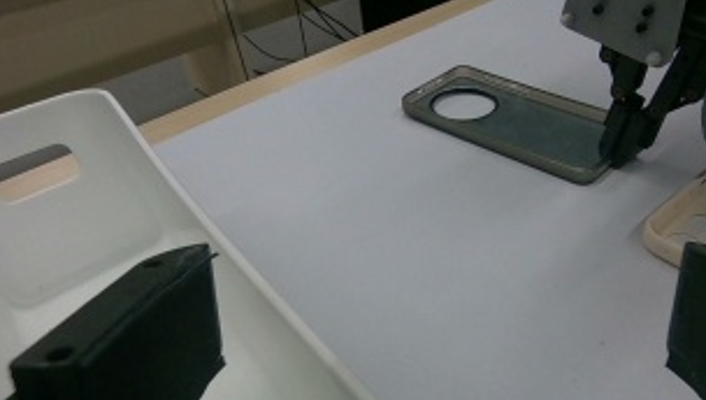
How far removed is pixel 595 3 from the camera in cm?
22.6

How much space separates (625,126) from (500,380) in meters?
0.181

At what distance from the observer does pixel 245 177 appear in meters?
0.368

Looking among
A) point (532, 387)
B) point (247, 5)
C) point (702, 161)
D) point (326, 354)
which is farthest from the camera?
point (247, 5)

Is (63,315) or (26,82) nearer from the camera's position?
(63,315)

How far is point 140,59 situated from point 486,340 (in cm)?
161.6

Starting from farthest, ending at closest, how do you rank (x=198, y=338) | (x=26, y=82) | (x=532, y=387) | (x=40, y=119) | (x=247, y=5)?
(x=247, y=5)
(x=26, y=82)
(x=40, y=119)
(x=532, y=387)
(x=198, y=338)

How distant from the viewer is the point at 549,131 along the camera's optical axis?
34.9 cm

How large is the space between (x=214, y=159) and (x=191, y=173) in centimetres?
2.1

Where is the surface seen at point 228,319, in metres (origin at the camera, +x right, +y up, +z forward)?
(-0.059, -0.058, 0.247)

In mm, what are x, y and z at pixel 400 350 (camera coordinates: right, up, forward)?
(22, -69, 227)

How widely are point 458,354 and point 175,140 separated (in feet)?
1.001

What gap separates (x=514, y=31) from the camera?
20.13 inches

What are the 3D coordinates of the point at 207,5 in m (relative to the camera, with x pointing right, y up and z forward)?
(-0.441, 0.595, 1.636)

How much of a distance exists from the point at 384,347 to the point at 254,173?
18.7cm

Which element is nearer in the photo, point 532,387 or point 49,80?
point 532,387

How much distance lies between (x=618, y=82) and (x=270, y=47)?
2046 mm

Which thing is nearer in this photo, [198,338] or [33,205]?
[198,338]

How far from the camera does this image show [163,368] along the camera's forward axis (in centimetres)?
8.0

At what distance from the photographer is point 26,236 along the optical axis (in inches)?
11.22

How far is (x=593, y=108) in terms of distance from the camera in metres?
0.367

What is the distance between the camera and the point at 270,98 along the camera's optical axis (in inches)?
18.43

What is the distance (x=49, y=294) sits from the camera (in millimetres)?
295
